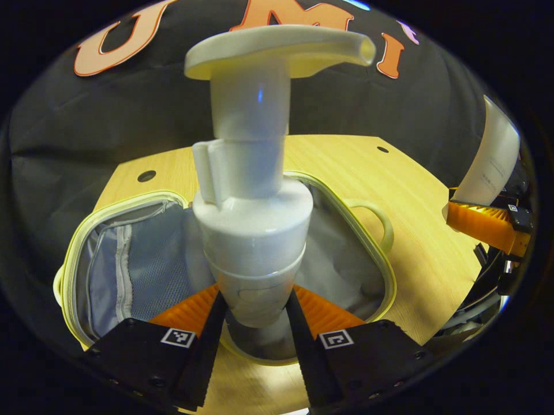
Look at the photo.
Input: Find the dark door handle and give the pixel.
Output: not in the image
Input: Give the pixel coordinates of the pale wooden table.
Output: (408, 190)
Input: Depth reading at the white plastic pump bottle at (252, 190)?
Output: 3 in
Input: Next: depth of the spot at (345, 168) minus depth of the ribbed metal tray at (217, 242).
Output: not in view
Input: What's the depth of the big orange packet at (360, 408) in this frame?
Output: not in frame
